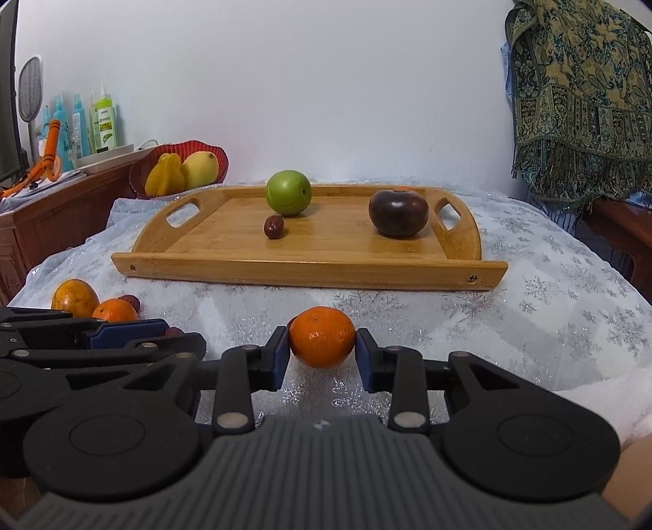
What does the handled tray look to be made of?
light-coloured wood or bamboo
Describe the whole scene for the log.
A black two-jaw gripper holds an orange fruit in front of a table covered with a pale, silvery patterned cloth. On the table is a tray with a green apple-like fruit, a small dark red fruit and a dark purple-brown round one, with more fruit at the left and in a red bowl behind. Bottles stand on a cabinet at the back left, and a patterned green cloth hangs at the right against a white wall.
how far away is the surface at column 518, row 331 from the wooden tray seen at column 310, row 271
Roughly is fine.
about 0.17 m
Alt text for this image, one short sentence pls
A black robotic gripper holds an orange fruit in front of a tray of produce on a cloth-covered table.
